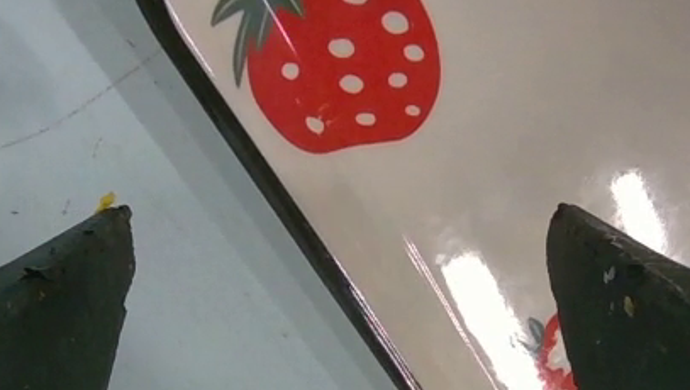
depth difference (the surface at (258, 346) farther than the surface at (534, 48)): 3 centimetres
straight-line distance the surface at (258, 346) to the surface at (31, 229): 7 centimetres
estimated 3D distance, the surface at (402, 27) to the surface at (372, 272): 7 centimetres
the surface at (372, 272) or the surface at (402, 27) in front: The surface at (402, 27)
